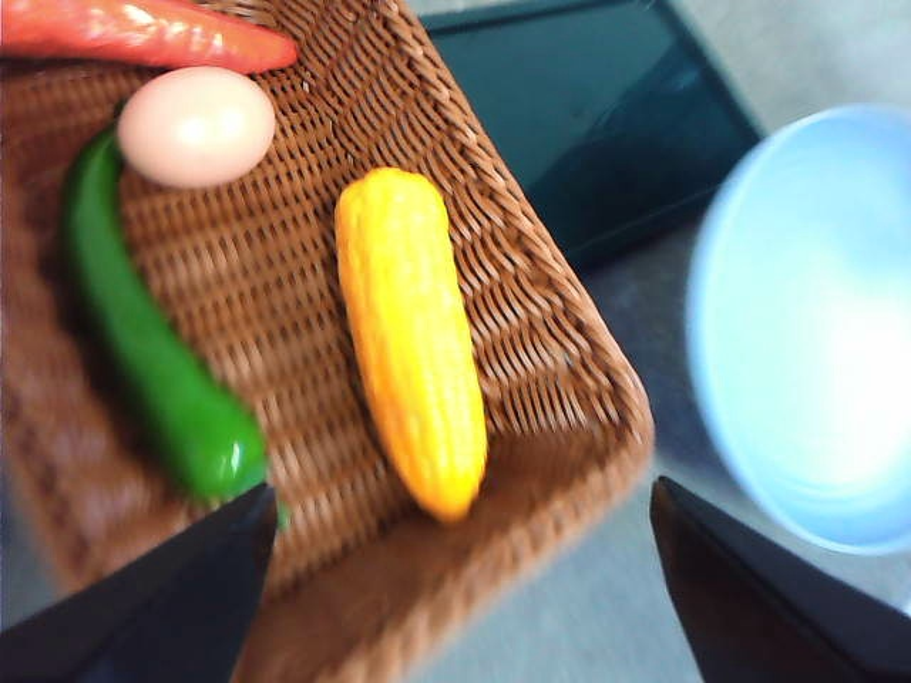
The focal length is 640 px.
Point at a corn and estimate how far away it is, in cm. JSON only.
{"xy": [409, 359], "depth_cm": 23.6}
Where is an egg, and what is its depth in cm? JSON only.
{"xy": [198, 127], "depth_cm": 24.8}
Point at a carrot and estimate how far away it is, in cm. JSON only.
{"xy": [144, 33], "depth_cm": 25.2}
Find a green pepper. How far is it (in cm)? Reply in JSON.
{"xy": [150, 356], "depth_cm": 21.3}
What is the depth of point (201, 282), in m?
0.258
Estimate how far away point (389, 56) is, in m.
0.291
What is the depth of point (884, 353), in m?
0.357
